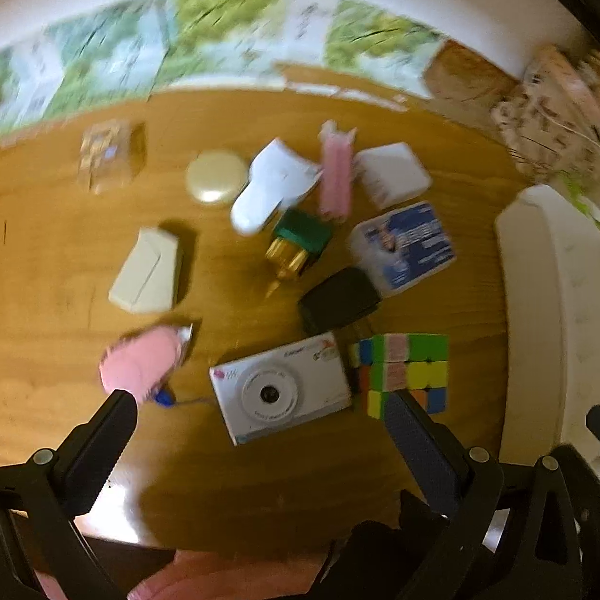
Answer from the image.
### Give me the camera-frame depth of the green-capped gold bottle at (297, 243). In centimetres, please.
Depth: 19.5 centimetres.

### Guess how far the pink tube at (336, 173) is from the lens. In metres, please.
Somewhere near 0.225 metres.

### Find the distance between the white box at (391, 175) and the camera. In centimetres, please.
The depth is 22.2 centimetres.

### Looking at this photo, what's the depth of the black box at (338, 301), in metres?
Close to 0.205 metres.

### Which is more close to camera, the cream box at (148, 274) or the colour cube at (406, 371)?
Going with the colour cube.

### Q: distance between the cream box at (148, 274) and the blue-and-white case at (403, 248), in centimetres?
I'd say 18.9 centimetres.

